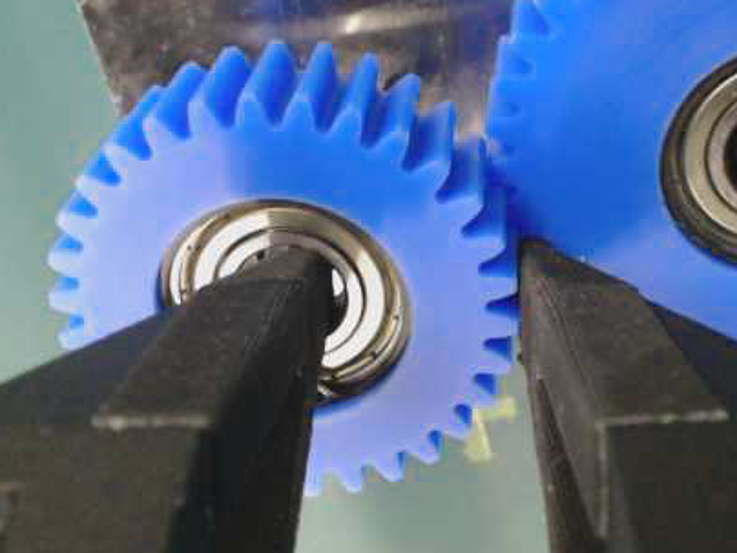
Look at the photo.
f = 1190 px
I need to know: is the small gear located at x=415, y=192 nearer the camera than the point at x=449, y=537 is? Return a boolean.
true
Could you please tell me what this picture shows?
Two black gripper fingers reach over a pair of blue gears with metal bearings in their centres, above a pale green surface.
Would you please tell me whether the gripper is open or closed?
It is open.
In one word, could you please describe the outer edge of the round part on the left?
Toothed
